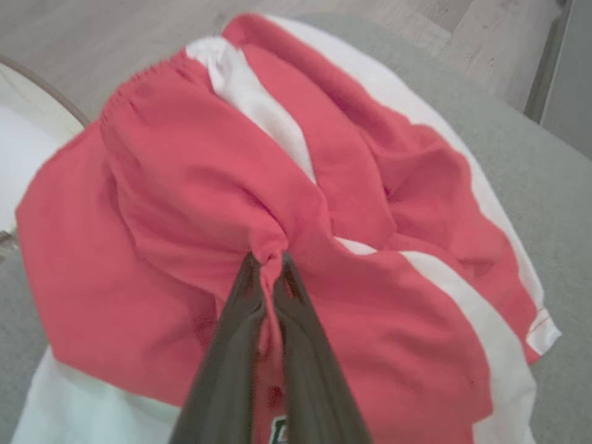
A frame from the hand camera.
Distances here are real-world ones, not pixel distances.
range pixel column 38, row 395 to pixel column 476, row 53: 125.8 cm
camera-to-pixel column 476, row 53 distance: 99.1 cm
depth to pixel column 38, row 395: 10.8 cm
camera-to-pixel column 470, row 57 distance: 97.2 cm
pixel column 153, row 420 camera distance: 11.7 cm
